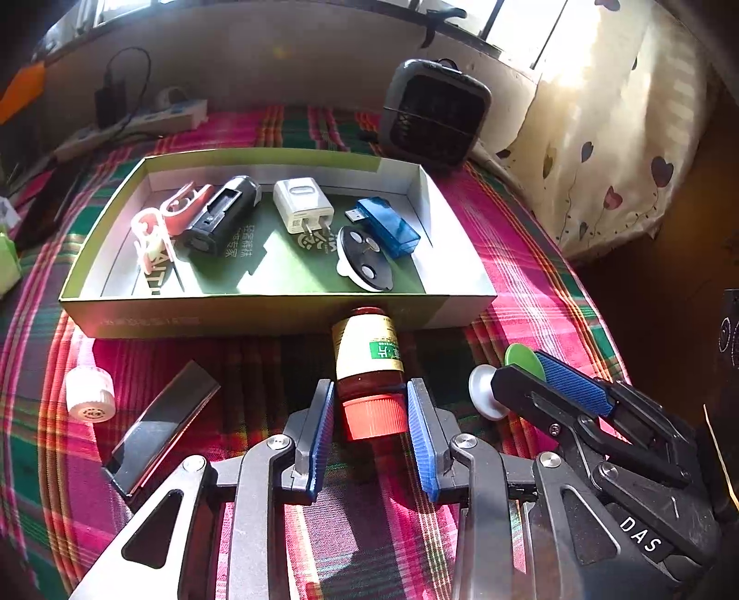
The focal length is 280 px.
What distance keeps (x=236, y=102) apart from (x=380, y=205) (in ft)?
1.16

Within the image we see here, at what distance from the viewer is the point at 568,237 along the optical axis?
1.338ft

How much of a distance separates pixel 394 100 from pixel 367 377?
0.29 meters

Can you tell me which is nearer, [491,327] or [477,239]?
[491,327]

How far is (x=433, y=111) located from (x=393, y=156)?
0.245 feet

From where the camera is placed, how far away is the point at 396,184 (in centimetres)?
23.7

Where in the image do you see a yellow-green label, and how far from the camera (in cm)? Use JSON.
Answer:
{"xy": [367, 365], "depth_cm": 11.1}

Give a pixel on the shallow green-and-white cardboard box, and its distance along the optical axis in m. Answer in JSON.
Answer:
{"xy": [259, 314], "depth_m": 0.120}

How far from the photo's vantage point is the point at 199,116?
0.26 meters

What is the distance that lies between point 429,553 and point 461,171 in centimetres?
40.9

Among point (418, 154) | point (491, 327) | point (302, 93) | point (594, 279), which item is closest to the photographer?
point (491, 327)

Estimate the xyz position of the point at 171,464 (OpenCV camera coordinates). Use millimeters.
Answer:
(-87, 67, 91)

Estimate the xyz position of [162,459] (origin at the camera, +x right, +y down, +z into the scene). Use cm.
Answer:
(-8.7, 6.1, 8.6)

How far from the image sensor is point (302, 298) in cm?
11.7

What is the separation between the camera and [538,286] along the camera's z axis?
0.24 meters

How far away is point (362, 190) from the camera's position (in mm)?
232

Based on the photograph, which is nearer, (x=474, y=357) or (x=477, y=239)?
(x=474, y=357)

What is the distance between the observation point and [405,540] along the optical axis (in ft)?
0.33

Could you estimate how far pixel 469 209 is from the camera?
10.98 inches
